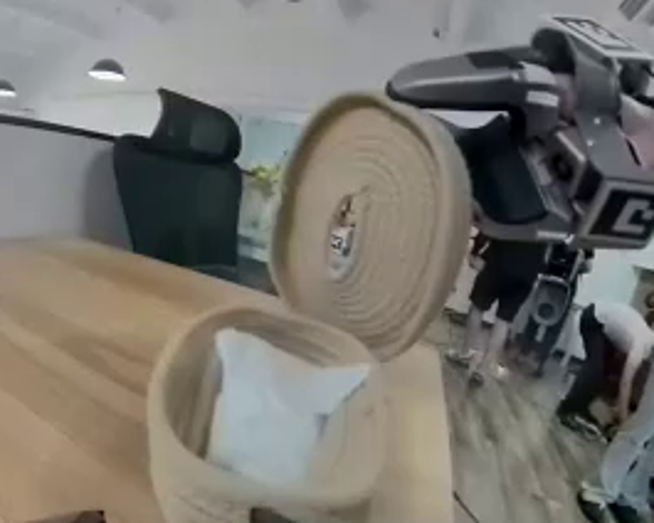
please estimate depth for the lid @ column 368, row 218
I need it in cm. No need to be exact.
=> 26
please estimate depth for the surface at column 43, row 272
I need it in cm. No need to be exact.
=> 45
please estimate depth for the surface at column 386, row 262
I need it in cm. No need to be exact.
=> 25
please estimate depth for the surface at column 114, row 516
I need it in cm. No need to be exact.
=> 14
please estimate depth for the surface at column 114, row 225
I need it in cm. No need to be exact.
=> 90
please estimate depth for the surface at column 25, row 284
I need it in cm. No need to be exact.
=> 39
